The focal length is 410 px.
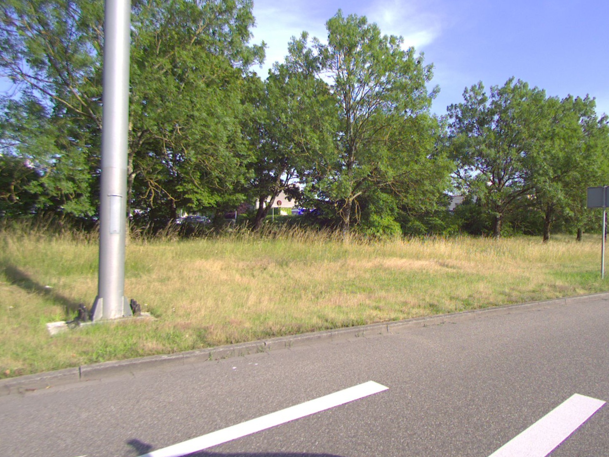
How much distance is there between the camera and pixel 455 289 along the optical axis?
8.82 meters

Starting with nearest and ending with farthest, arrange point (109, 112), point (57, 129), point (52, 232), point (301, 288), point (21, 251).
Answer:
point (109, 112) < point (301, 288) < point (21, 251) < point (52, 232) < point (57, 129)

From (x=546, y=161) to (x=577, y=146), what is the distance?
18.0 feet

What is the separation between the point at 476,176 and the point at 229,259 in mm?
17423

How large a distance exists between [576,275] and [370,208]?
12340mm

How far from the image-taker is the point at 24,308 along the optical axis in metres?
6.77

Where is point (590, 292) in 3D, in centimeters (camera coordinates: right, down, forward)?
(660, 142, 909)

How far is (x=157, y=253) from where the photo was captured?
1144 centimetres

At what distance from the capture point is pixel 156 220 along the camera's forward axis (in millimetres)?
26559

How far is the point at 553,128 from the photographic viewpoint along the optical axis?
24947 mm

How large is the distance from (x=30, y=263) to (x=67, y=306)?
3.62 metres

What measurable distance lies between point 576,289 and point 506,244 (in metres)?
13.6

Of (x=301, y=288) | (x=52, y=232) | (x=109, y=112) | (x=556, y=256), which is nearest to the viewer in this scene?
(x=109, y=112)

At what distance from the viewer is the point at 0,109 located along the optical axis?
45.0 feet

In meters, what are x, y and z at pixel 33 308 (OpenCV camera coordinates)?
(-4.29, 1.23, 6.78)

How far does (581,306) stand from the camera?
7.87 m

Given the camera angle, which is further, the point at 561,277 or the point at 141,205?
the point at 141,205

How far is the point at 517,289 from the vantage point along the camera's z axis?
29.0ft

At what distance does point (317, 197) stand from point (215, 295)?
19.5m

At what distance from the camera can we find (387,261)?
44.1ft

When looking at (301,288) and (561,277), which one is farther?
(561,277)

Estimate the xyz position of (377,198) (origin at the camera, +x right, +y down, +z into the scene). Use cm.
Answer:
(438, -174, 2417)

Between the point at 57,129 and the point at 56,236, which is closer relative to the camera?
the point at 56,236
